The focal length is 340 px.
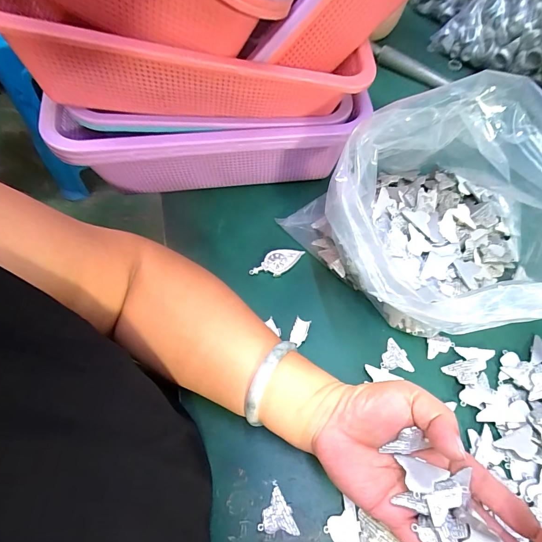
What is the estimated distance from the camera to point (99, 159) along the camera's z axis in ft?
1.07

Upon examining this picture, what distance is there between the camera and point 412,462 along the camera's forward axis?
20.6cm

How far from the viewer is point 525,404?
0.901 feet

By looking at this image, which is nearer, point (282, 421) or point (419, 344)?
point (282, 421)

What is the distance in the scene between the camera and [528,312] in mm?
196

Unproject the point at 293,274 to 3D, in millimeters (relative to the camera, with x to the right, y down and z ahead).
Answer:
(26, 7, 359)

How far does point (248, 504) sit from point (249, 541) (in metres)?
0.02

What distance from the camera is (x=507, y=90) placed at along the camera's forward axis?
0.24m

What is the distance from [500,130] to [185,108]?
0.26 m

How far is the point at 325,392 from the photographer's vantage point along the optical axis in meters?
0.23

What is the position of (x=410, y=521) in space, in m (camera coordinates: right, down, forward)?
(0.088, 0.159, 0.190)

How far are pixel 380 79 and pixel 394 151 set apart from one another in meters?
0.30

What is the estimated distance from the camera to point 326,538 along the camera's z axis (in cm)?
23.3

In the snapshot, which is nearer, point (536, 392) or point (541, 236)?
point (536, 392)

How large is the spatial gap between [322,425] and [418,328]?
0.14 m

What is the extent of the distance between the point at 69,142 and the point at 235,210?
0.16m

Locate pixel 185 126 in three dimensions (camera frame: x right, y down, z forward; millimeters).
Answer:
(-75, -126, 333)

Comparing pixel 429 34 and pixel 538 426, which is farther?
pixel 429 34

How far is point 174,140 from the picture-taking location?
12.87 inches

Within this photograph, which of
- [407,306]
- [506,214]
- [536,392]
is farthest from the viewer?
[506,214]

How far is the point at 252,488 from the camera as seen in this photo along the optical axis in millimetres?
253

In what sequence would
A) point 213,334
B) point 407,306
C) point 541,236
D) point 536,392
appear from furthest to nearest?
1. point 541,236
2. point 536,392
3. point 213,334
4. point 407,306

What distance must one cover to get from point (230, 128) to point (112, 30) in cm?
10.4
